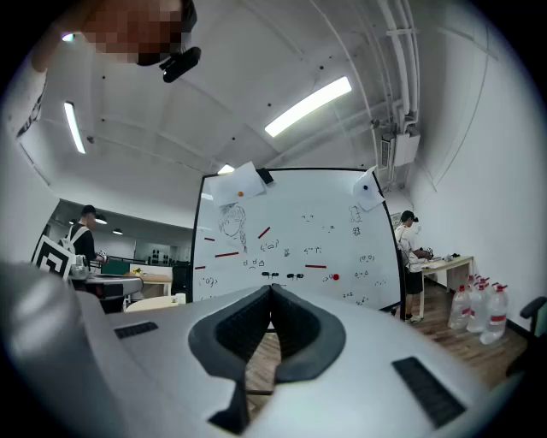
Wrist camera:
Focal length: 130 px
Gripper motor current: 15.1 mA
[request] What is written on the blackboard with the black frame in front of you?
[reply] It's a whiteboard, with black writing and sketches.
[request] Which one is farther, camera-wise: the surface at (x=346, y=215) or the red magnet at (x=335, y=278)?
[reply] the surface at (x=346, y=215)
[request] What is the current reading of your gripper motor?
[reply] 15.1 mA
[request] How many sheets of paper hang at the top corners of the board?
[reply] Two sheets of paper hang there.
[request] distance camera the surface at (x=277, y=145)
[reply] ~8.6 feet
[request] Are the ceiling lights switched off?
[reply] No, the ceiling lights are on.
